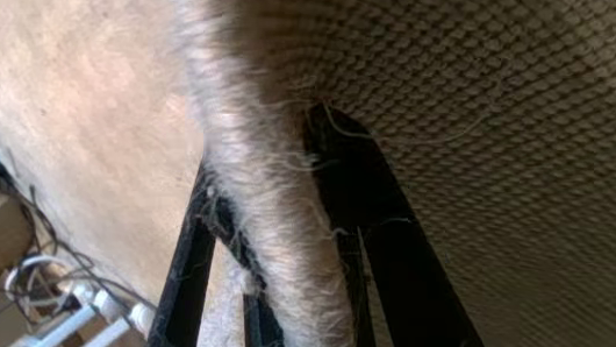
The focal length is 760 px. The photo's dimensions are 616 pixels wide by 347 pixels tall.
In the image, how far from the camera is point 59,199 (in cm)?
112.5

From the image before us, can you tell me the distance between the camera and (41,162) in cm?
106.2

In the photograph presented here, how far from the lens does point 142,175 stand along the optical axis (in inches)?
28.33

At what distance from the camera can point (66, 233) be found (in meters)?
1.25

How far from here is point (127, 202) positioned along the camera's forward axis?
82.9 cm

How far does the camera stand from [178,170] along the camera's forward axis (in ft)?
2.08

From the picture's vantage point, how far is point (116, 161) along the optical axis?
0.76m

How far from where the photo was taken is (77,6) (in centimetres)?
58.5

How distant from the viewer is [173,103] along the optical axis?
552mm
